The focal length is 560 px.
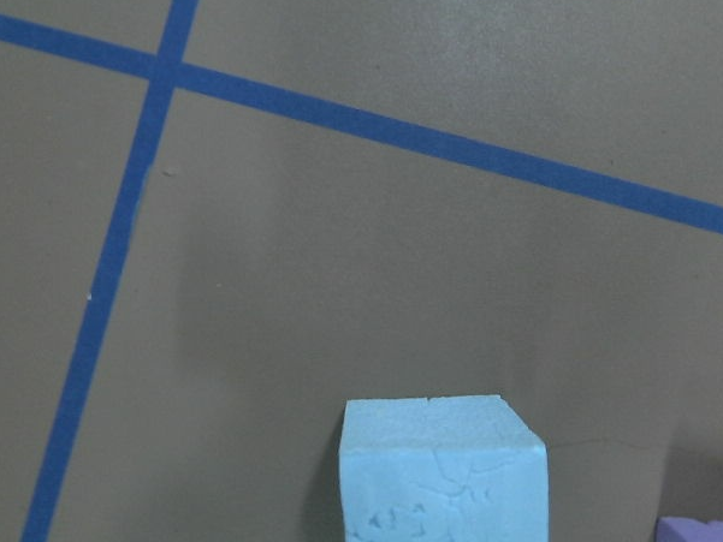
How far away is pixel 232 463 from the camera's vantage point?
8.52 inches

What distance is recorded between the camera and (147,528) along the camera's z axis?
217 millimetres

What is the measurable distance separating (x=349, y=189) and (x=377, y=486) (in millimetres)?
109

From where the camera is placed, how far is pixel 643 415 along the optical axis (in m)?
0.215

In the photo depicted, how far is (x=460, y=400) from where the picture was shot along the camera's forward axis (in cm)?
20.8

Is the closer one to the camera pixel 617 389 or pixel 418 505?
pixel 418 505

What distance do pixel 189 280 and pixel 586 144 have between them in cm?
16.2

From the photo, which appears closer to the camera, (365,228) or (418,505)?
(418,505)

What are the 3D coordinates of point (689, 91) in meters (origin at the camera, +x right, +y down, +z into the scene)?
(0.126, -0.069, 0.213)

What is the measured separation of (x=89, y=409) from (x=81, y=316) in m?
0.036

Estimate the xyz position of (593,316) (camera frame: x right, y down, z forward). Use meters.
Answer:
(0.090, 0.018, 0.215)

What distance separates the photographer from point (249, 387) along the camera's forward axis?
0.216m

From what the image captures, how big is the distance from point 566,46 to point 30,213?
0.711ft

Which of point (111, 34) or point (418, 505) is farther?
point (111, 34)

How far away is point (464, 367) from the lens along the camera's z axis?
0.215 metres

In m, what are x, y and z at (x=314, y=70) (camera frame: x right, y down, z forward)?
(-0.018, -0.077, 0.214)

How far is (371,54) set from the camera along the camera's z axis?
214mm

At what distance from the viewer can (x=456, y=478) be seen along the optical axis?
0.528ft

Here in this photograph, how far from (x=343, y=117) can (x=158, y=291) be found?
0.098 metres

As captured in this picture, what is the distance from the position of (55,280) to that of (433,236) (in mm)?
148

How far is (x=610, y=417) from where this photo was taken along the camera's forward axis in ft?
0.706
